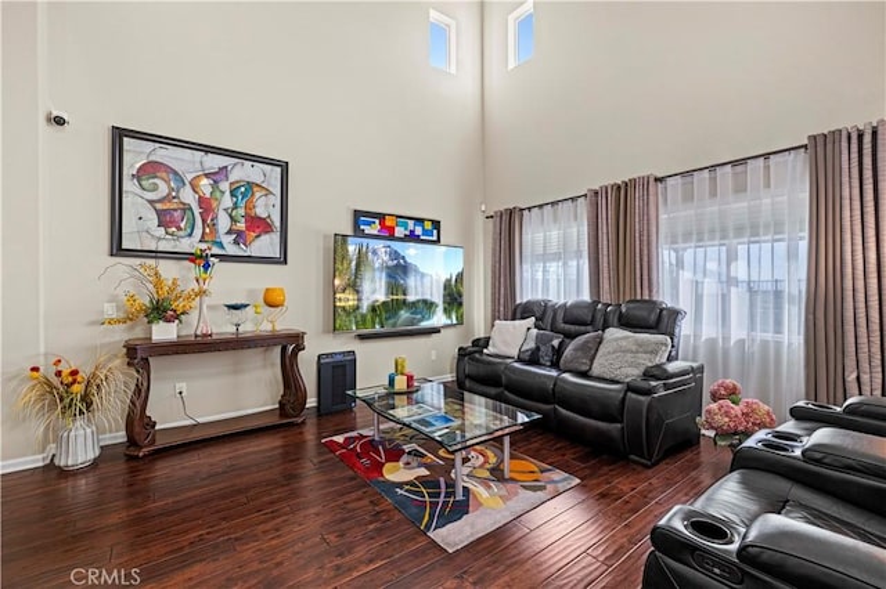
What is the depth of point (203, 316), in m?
3.26
